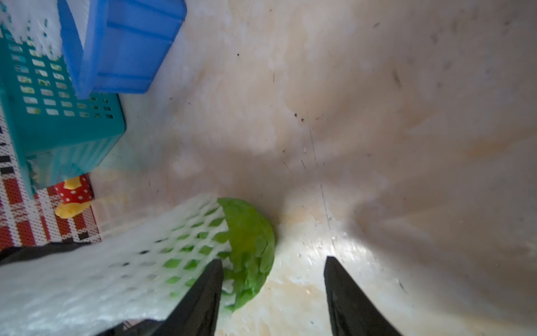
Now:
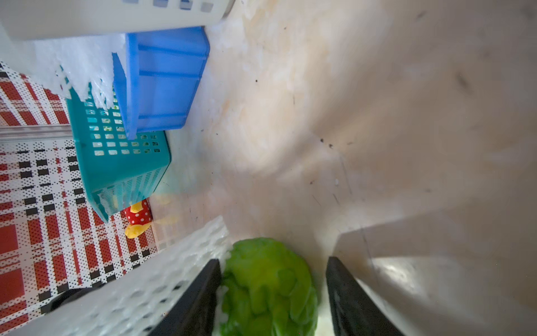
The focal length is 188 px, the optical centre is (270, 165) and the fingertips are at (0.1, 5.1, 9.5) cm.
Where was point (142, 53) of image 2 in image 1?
[113, 2]
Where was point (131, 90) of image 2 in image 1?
[93, 40]
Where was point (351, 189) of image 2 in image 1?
[316, 156]
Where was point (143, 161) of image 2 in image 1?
[92, 127]
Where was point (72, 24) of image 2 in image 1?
out of view
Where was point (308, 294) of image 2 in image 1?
[272, 250]
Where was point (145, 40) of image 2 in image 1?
out of view
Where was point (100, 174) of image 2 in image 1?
[35, 137]
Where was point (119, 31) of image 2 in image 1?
out of view
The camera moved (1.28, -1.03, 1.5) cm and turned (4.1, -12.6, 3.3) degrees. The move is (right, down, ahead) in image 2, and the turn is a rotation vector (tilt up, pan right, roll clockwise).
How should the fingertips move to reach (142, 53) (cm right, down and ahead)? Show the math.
In image 1: (113, 2)
Lens distortion: small
Without the rotation = (113, 2) rotated by (-4.1, 12.6, -3.3) degrees = (172, 50)
Shift in x = 172 - 142 = 30 px
Pixels from centre = 172 - 270 = -98 px
Depth = (focal length · move right - pixels from centre · move ahead) / shift = (188 · 1.28 - (-98) · 1.5) / 30 = (240.64 - (-147)) / 30 = 387.64 / 30 = 12.9 cm
Right of the camera ≈ -8.8 cm
Down from the camera ≈ -7.2 cm
From the fingertips = (right, down, depth) - fingertips = (-8.8, -7.2, 12.9) - (0.1, 5.1, 9.5) = (-8.9, -12.3, 3.4) cm
Between the fingers? no
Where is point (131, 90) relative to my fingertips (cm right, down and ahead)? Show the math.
In image 1: (93, 40)
Lens distortion: small
Without the rotation = (93, 40) rotated by (-4.1, 12.6, -3.3) degrees = (158, 83)
Shift in x = 158 - 131 = 27 px
Pixels from centre = 158 - 270 = -112 px
Depth = (focal length · move right - pixels from centre · move ahead) / shift = (188 · 1.28 - (-112) · 1.5) / 27 = (240.64 - (-168)) / 27 = 408.64 / 27 = 15.1 cm
Right of the camera ≈ -11.2 cm
Down from the camera ≈ -5.6 cm
From the fingertips = (right, down, depth) - fingertips = (-11.2, -5.6, 15.1) - (0.1, 5.1, 9.5) = (-11.3, -10.7, 5.6) cm
Between the fingers? no
